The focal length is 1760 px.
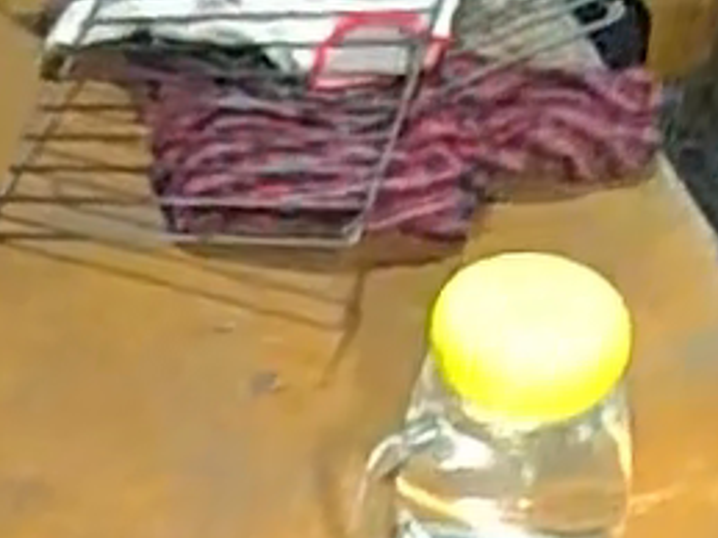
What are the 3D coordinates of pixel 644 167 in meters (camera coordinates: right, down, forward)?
(0.136, -0.048, 0.849)

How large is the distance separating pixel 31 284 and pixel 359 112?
0.550ft

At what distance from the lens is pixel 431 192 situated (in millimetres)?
800

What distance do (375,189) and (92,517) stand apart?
0.632 ft

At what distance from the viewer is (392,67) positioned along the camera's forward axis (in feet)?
2.70

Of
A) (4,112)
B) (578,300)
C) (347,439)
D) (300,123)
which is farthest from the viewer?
(4,112)

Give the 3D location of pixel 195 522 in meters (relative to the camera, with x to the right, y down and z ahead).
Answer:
(-0.062, 0.096, 0.663)

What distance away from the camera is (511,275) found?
0.60m

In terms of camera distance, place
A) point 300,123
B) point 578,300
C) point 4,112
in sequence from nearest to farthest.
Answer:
point 578,300
point 300,123
point 4,112

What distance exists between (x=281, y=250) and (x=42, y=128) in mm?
150

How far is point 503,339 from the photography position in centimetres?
58.2

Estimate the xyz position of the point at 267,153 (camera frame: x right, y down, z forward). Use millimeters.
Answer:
(-41, -52, 793)

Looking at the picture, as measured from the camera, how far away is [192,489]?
677mm

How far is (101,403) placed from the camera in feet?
2.39

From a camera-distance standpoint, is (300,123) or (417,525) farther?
(300,123)

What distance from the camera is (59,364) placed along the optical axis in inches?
29.48

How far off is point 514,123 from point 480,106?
0.02 m

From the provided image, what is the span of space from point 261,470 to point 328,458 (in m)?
0.03

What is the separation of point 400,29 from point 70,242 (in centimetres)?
18.4

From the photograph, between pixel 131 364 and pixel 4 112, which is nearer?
pixel 131 364

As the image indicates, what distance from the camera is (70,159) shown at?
2.736 ft

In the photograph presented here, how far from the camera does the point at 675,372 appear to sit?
2.469ft
